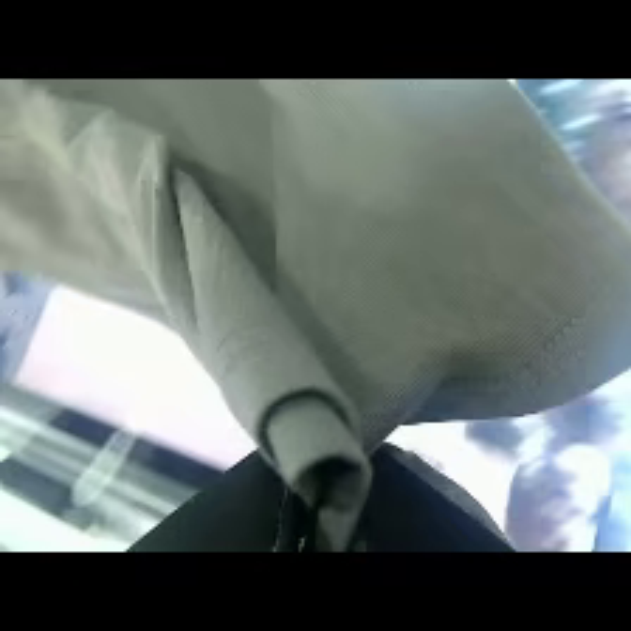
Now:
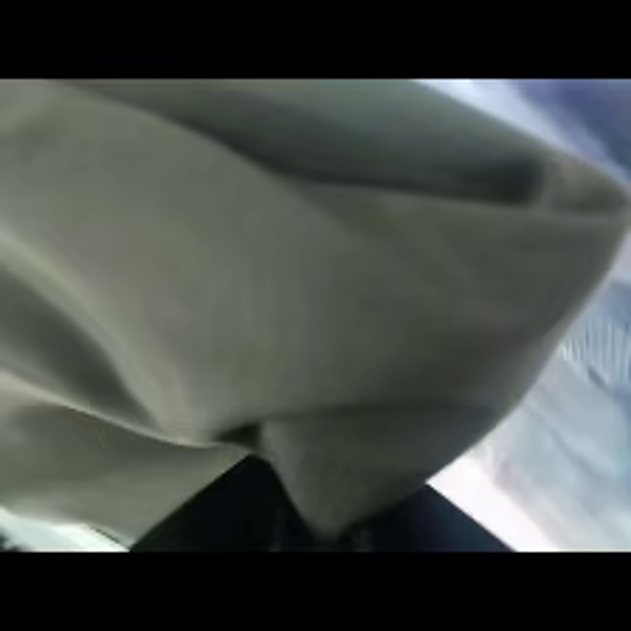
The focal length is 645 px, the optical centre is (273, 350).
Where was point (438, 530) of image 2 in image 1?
on the gripper
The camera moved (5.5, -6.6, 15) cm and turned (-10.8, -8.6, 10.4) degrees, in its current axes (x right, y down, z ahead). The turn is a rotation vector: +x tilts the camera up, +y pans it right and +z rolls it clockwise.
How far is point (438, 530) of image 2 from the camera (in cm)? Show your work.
In image 1: it moves with the camera, so can't triangulate
Estimated depth: about 10.8 cm
